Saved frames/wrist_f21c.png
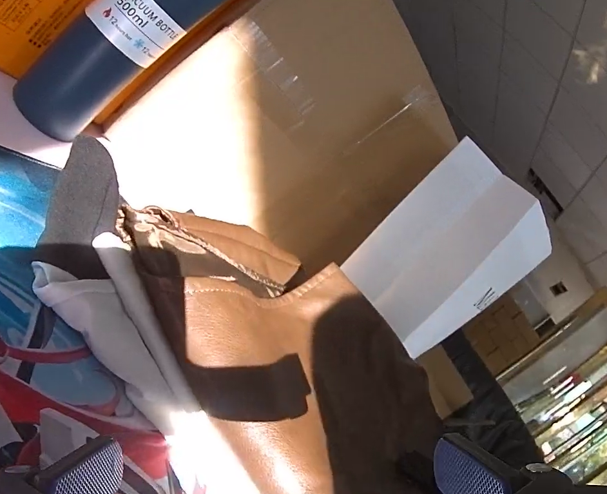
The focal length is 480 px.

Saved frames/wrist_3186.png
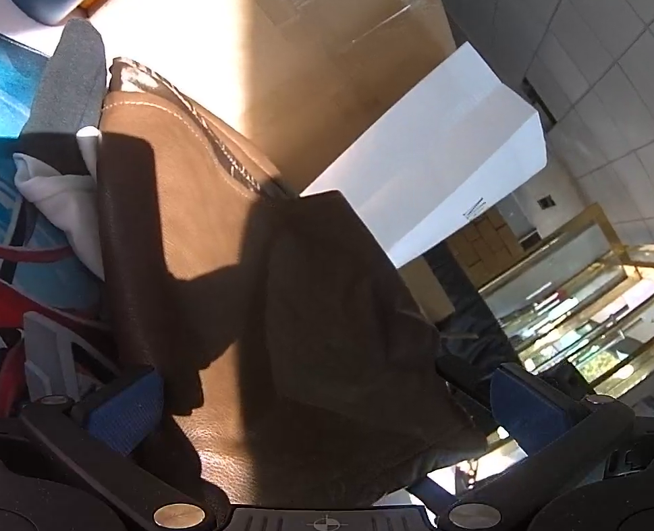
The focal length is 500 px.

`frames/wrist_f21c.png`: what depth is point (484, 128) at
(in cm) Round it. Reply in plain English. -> Point (484, 128) sits about 467 cm away.
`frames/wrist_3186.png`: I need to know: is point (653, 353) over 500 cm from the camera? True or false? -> false
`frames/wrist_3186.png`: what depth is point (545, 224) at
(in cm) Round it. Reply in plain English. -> Roughly 484 cm from the viewpoint.
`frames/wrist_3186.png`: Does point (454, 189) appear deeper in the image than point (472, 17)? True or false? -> false
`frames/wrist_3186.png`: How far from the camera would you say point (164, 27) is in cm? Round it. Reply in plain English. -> Close to 36 cm.
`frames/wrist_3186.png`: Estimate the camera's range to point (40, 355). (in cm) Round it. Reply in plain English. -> That's 14 cm.
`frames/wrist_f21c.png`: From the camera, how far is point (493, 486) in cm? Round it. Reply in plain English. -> 10 cm, roughly.
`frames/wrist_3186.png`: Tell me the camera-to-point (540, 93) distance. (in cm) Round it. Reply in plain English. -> Depth: 404 cm.
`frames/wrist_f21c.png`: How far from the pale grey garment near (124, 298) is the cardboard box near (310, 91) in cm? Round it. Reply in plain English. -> Roughly 29 cm in a straight line.
